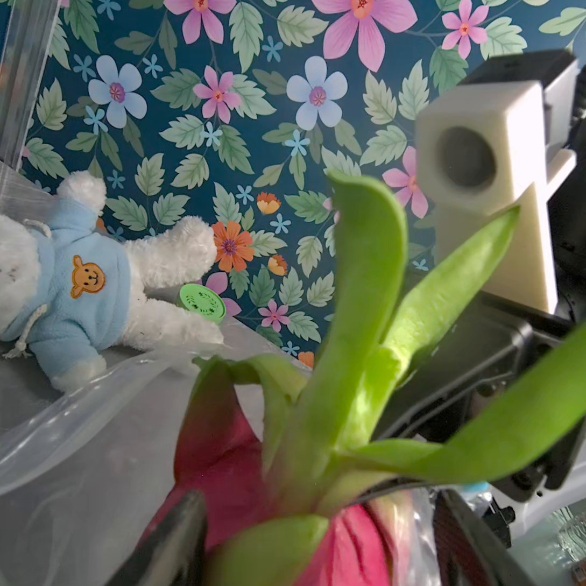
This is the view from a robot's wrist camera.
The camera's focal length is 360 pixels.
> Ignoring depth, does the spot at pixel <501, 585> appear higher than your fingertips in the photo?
no
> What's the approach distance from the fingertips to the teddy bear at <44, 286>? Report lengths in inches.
9.5 inches
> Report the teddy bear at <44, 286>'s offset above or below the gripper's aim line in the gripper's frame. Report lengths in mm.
down: 49 millimeters
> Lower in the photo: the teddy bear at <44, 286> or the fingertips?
the fingertips
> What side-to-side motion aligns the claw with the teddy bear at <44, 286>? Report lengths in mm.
left: 260 millimeters
